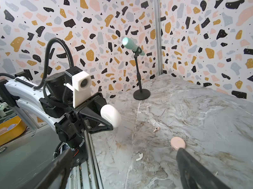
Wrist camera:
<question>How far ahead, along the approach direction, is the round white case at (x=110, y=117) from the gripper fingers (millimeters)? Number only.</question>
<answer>106</answer>
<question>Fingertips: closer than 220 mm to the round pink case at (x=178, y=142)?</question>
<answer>nope</answer>
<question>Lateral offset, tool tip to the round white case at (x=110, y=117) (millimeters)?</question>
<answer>left by 25</answer>
